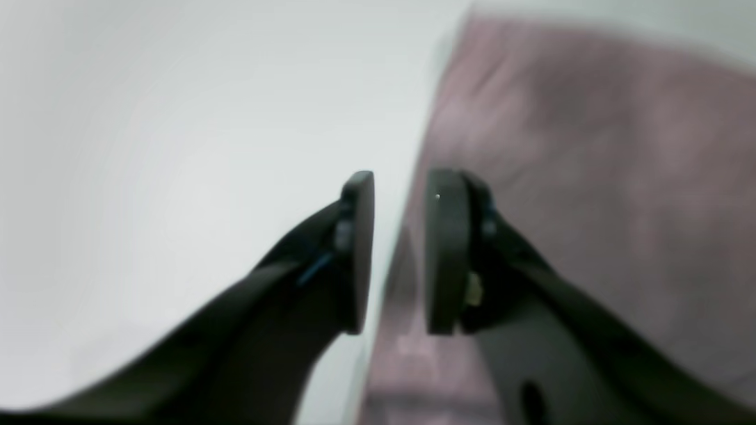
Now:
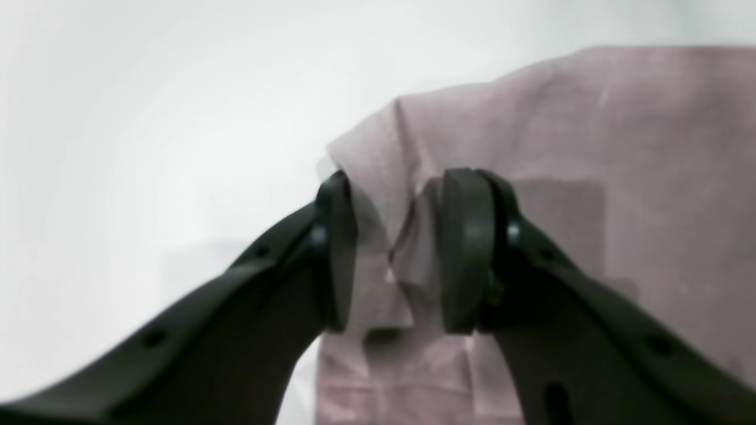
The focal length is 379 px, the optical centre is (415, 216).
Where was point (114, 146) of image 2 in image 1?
[269, 51]
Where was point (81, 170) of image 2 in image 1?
[243, 62]
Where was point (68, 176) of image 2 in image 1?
[233, 63]
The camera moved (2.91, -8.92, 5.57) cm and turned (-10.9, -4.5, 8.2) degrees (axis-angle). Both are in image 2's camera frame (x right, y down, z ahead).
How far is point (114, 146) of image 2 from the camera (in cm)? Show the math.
Same point in image 1: (269, 51)
Lens distortion: small
Without the rotation = (269, 51) rotated by (10.9, 4.5, -8.2) degrees = (261, -13)
Parallax in y = -13 - 146 = -159 px
Pixels from centre = -13 - 216 = -229 px
Depth = (focal length * move down - pixels from centre * move ahead) / parallax = (379 * (-8.92) - (-229) * 5.57) / (-159) = (-3380.68 - (-1275.53)) / (-159) = -2105.15 / (-159) = 13.2 cm
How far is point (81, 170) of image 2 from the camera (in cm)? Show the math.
Same point in image 1: (243, 62)
Lens distortion: small
Without the rotation = (243, 62) rotated by (10.9, 4.5, -8.2) degrees = (237, 5)
Parallax in y = 5 - 170 = -165 px
Pixels from centre = 5 - 216 = -211 px
Depth = (focal length * move down - pixels from centre * move ahead) / parallax = (379 * (-8.92) - (-211) * 5.57) / (-165) = (-3380.68 - (-1175.27)) / (-165) = -2205.41 / (-165) = 13.4 cm
